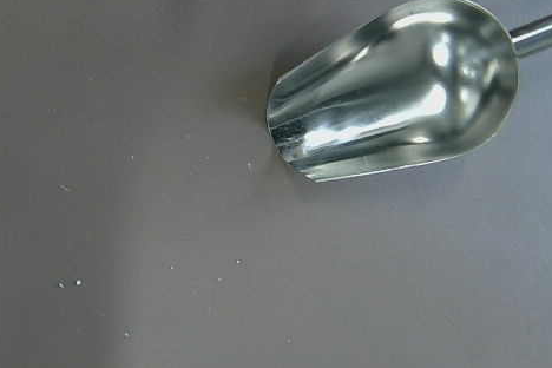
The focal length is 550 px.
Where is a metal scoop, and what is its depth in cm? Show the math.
Location: (395, 87)
Edge pixels: (417, 0), (452, 156)
Size in the image = √((452 - 417)² + (156 - 0)²) = 160 px
True size ≈ 9.7 cm
Distance = focal length · true size / size in the image = 550 · 9.7 / 160 = 33.3 cm
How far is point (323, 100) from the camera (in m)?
0.34
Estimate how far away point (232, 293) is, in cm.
35.5
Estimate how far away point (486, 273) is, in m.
0.37
